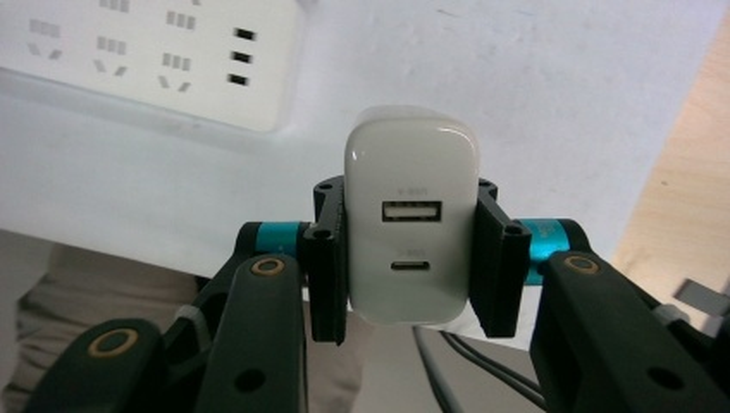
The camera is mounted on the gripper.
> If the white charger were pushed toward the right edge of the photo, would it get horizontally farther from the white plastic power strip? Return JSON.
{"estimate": "yes"}
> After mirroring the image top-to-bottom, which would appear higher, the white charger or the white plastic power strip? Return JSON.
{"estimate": "the white charger"}
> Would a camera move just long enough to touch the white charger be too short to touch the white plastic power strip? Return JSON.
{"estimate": "yes"}
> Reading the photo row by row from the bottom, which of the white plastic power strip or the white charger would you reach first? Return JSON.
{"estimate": "the white charger"}
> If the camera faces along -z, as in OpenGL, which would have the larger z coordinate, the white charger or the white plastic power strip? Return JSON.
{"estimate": "the white charger"}
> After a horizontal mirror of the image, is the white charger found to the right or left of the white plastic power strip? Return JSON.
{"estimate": "left"}
